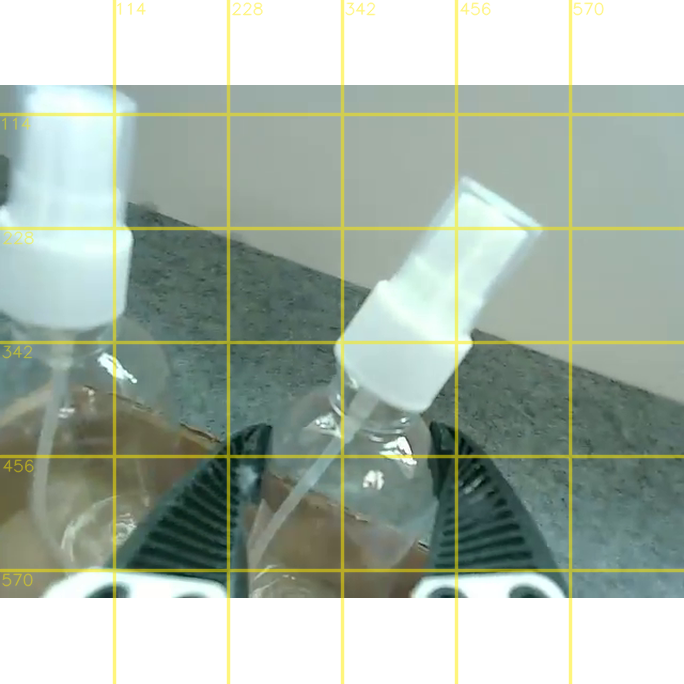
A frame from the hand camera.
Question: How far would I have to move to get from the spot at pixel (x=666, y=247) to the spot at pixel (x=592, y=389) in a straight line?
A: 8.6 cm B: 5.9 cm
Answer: A: 8.6 cm

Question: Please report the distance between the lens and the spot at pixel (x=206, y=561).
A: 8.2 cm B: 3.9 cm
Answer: A: 8.2 cm

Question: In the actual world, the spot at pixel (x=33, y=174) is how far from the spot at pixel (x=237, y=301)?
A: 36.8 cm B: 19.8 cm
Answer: B: 19.8 cm

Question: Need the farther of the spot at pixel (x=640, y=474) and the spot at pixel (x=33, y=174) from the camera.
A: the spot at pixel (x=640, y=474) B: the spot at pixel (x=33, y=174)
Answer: A: the spot at pixel (x=640, y=474)

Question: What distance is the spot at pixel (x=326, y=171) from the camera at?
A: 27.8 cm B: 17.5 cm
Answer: A: 27.8 cm

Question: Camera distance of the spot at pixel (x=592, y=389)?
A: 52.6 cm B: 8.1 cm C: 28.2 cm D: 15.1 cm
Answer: C: 28.2 cm

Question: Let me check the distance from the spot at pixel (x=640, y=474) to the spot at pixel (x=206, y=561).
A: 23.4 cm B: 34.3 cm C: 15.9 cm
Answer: A: 23.4 cm

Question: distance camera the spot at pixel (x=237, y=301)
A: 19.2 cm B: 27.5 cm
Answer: B: 27.5 cm

